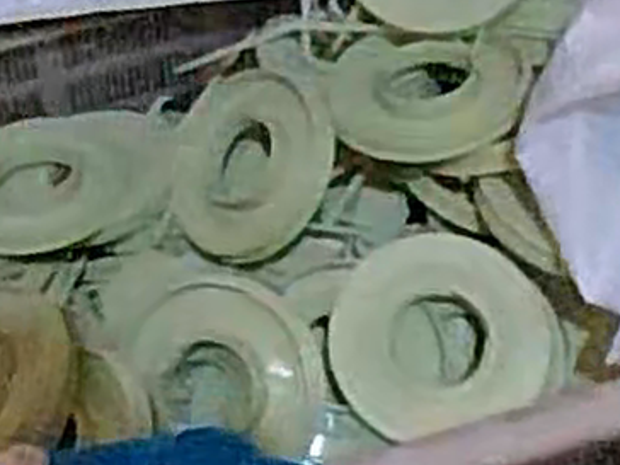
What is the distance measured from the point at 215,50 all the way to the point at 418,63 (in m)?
0.152

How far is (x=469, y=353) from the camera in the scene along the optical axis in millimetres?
862

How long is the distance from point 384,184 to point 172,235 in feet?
0.491

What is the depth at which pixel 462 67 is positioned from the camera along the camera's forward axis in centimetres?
86.4

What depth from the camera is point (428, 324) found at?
867 mm

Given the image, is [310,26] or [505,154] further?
[310,26]

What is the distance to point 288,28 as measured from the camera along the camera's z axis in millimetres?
919

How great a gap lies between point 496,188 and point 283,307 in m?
0.156

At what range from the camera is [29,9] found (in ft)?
2.823

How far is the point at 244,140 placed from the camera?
894 mm

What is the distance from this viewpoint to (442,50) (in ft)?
2.839

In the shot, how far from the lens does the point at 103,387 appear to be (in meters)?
0.773

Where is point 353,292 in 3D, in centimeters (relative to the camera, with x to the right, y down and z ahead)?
(2.7, 3.8, 84.8)

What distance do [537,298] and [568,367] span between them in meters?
0.045

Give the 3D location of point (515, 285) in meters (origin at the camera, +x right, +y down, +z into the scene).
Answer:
(0.126, 0.032, 0.827)

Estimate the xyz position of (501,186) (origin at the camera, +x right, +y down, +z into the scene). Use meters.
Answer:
(0.119, -0.029, 0.829)

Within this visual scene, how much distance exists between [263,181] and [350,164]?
69 millimetres

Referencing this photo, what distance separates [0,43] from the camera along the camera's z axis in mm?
879

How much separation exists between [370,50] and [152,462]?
39.9 cm
